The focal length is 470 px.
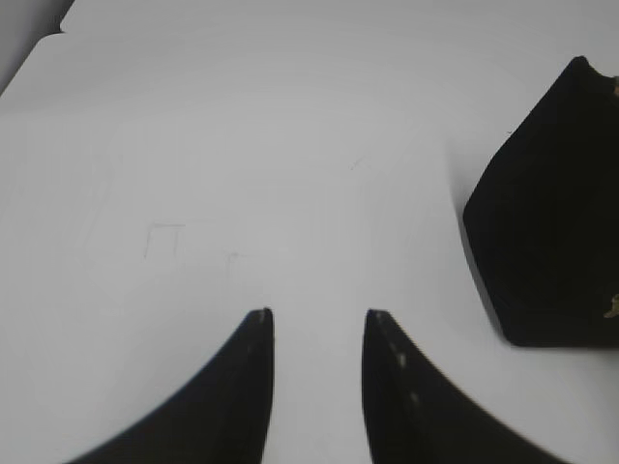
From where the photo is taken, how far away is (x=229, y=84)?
0.519 meters

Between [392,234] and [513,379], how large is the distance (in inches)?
5.59

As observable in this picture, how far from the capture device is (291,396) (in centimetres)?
31.1

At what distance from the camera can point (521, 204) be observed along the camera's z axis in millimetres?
329

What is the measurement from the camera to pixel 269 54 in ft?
1.847

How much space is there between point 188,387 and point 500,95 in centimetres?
54.4

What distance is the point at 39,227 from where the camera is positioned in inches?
14.86

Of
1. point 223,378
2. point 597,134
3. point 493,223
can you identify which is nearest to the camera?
point 223,378

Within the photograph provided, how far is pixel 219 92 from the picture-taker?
1.666 feet

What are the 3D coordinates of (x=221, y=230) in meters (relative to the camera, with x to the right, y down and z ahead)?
(-0.075, 0.010, 0.391)

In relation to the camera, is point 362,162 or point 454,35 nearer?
point 362,162

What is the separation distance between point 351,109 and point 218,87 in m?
0.146

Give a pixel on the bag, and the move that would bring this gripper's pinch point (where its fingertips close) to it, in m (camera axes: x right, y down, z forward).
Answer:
[547,221], offset (0.148, -0.030, 0.186)

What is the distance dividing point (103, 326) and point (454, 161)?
34.1 centimetres

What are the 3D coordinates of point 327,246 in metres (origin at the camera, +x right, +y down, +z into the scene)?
(0.013, 0.023, 0.392)

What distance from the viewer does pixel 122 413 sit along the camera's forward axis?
0.297 meters

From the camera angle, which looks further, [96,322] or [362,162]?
[362,162]

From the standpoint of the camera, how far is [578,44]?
24.89 inches
